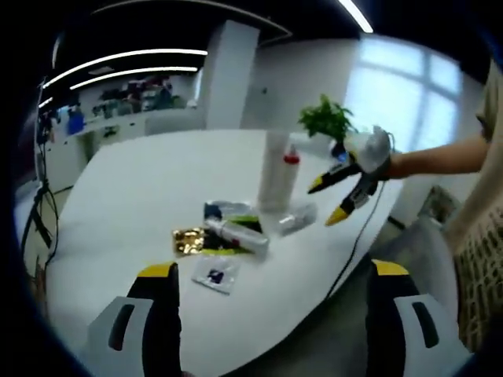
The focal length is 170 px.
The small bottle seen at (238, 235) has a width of 1.4 in.
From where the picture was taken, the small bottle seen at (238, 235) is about 10.7 in away.
